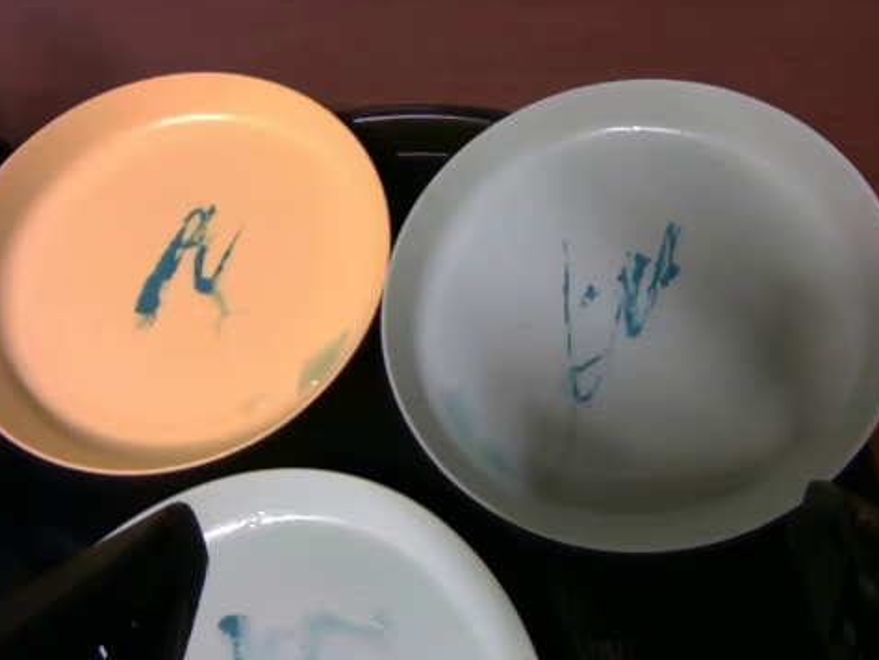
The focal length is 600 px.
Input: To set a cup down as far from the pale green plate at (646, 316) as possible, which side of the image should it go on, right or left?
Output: left
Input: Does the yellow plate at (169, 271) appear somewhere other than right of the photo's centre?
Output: yes
